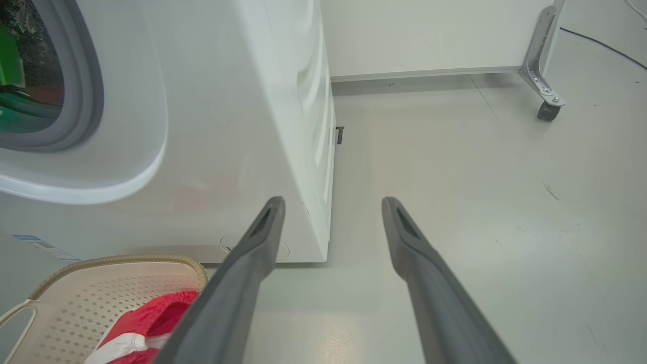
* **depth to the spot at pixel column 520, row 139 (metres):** 0.573
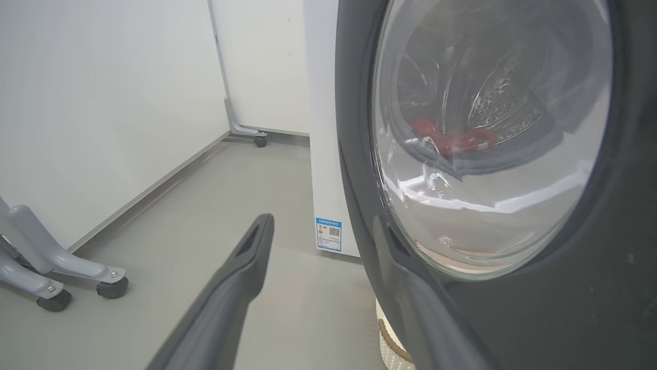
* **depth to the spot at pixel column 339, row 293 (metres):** 0.563
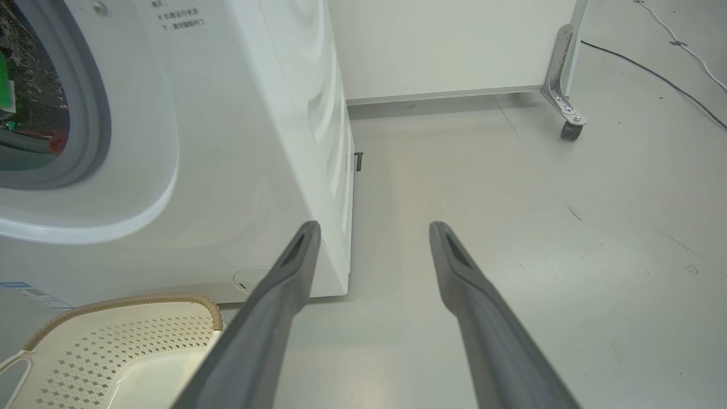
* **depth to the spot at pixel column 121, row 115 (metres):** 0.224
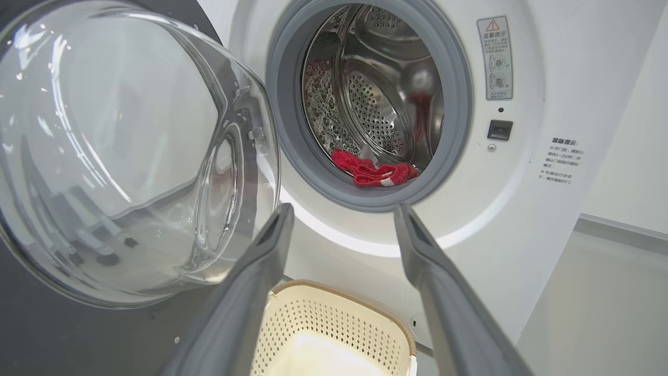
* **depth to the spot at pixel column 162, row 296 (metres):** 0.231
